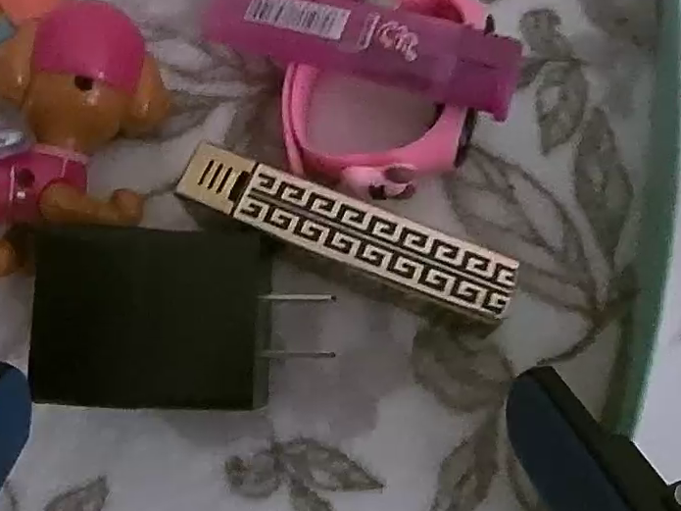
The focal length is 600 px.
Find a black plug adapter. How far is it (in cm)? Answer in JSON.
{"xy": [149, 319], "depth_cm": 12.1}
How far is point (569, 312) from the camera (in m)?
0.134
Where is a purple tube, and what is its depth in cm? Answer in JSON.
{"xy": [361, 26], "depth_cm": 13.7}
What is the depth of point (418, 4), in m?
0.151
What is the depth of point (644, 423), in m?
0.119
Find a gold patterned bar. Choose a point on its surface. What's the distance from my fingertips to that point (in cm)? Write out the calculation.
Where the fingertips would meet: pixel (268, 360), depth: about 12.9 cm
Gold patterned bar: pixel (351, 242), depth: about 13.0 cm
Forward = object depth - fingertip depth = 13.0 - 12.9 = 0.1 cm
Right of the fingertips: about 1.8 cm
Down from the fingertips: about -2.6 cm
Total distance = sqrt(forward^2 + right^2 + down^2) = sqrt(0.1^2 + 1.8^2 + (-2.6)^2) = 3.2 cm
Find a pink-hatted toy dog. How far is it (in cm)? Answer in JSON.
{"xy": [48, 130], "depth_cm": 14.8}
